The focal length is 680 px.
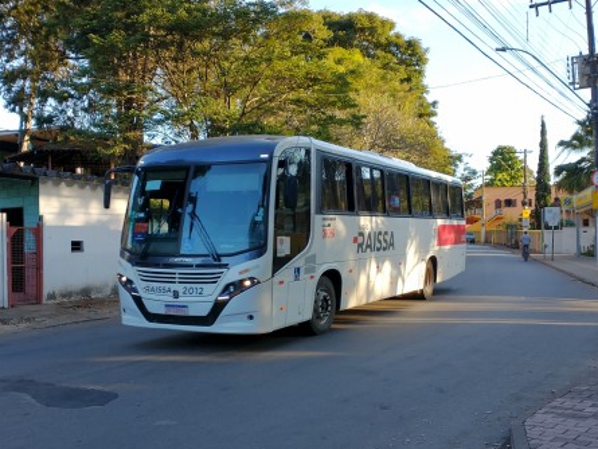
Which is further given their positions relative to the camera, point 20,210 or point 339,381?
point 20,210

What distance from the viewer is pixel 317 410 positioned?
675 centimetres

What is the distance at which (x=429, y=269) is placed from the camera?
57.8 ft

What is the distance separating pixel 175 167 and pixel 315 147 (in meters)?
2.41

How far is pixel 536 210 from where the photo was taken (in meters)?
68.8

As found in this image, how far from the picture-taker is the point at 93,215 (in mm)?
18603

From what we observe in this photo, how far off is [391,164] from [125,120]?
32.5 feet

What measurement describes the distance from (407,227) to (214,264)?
23.7ft

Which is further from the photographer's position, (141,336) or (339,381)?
(141,336)

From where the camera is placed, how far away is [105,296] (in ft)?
61.8

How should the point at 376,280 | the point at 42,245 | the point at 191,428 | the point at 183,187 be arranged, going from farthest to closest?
the point at 42,245
the point at 376,280
the point at 183,187
the point at 191,428

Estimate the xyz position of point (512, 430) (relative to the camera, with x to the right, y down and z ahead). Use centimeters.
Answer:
(183, 177, 580)

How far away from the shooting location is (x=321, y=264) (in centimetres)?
1135

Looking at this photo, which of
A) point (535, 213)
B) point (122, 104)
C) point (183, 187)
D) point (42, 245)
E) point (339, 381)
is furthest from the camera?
point (535, 213)

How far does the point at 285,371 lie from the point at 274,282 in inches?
64.3

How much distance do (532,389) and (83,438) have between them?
4940mm

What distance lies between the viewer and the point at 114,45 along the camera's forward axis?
65.7 feet

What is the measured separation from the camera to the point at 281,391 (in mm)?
7527

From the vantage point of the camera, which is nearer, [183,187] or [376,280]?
[183,187]

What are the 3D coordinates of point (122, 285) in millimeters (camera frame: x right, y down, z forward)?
(-2678, 930, 10196)

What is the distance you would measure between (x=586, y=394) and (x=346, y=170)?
251 inches

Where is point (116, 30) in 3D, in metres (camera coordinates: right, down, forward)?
(-5.59, -5.93, 20.77)

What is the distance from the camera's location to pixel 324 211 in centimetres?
1145
